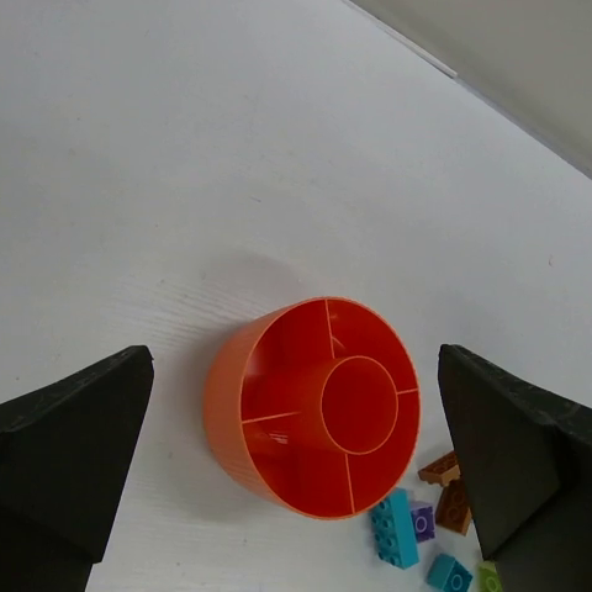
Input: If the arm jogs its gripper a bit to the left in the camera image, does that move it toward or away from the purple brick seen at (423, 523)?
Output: away from
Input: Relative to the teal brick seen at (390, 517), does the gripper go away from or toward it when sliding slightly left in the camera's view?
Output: away from
